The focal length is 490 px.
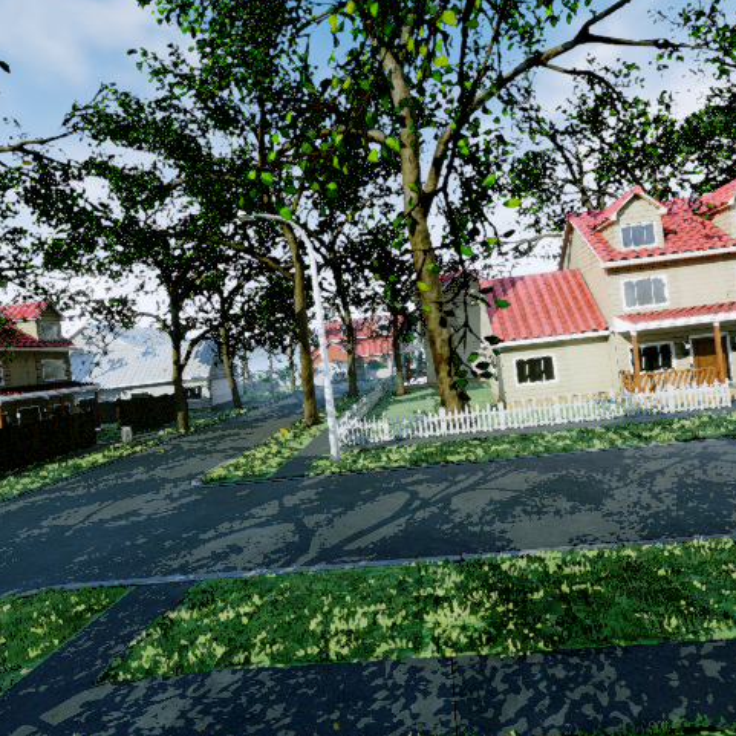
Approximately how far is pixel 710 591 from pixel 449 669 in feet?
12.4

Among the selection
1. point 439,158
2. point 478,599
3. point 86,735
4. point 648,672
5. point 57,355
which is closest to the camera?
point 648,672

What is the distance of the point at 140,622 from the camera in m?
7.89

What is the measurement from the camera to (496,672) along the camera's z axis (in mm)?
5419

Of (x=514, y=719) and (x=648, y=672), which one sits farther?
(x=648, y=672)

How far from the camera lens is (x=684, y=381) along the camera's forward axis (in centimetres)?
1973

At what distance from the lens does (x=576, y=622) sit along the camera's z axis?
20.1 ft

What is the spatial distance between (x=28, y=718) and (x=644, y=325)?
70.0 feet

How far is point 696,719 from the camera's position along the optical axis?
4.25 metres

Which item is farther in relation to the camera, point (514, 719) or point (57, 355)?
point (57, 355)

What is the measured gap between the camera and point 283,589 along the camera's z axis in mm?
8279

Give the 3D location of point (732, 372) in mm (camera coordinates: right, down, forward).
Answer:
(16263, 198, 21095)

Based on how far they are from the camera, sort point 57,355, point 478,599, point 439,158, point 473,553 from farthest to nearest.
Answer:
point 57,355
point 439,158
point 473,553
point 478,599

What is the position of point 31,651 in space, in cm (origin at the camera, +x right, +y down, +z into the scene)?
(-483, 407, 741)

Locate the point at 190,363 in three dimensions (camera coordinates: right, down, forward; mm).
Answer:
(-16144, -466, 45664)

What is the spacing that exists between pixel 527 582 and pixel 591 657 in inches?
78.0

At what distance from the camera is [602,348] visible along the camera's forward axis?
2265 centimetres

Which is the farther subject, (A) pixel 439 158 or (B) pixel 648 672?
(A) pixel 439 158

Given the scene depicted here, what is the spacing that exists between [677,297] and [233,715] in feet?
75.8

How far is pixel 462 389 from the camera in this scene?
822 inches

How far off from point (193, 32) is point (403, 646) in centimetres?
2134

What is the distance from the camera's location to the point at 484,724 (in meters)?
4.73

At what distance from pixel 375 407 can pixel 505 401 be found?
10.3 m
